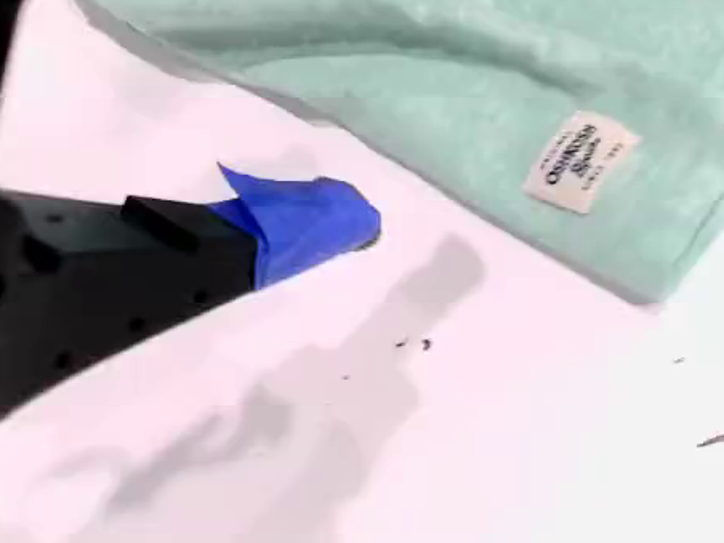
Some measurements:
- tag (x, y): (579, 162)
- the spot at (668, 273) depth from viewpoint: 6.2 in
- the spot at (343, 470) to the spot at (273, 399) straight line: 1.1 in
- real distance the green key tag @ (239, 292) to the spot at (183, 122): no green key tag visible
